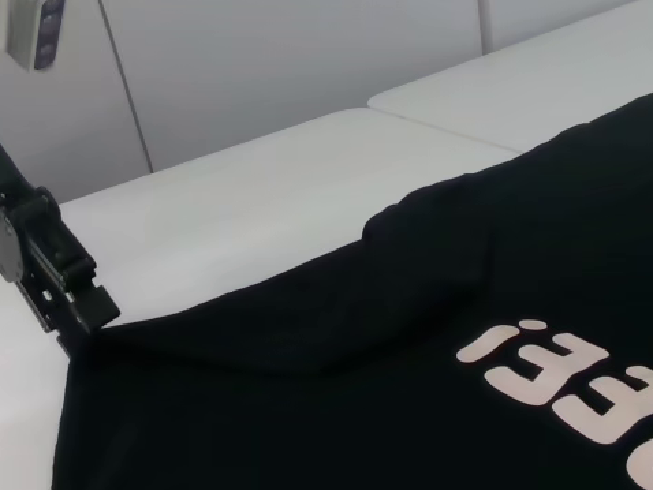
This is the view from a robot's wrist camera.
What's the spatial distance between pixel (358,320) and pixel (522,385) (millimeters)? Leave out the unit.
111

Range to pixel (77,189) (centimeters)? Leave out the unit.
87.9

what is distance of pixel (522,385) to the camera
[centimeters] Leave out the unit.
39.4

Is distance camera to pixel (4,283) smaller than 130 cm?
yes

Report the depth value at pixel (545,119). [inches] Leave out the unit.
28.3

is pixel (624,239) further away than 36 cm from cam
yes

